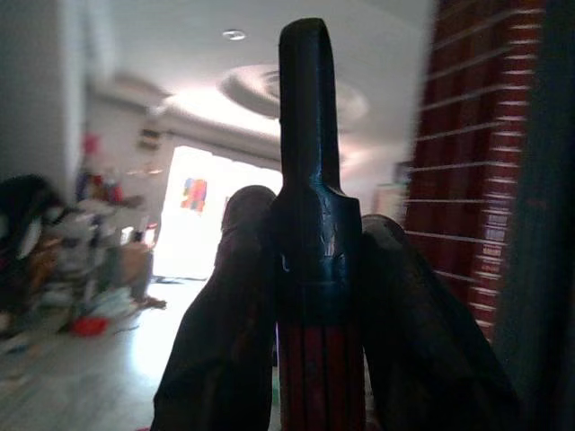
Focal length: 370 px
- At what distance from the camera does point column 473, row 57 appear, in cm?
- Approx. 52.4 cm
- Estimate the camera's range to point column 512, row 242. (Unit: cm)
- Approx. 45.7 cm
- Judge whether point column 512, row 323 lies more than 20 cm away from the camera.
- Yes
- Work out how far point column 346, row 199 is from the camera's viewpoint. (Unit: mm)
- Approx. 82 mm
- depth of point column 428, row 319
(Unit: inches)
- Approx. 2.4 in
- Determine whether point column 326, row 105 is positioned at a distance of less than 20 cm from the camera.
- Yes
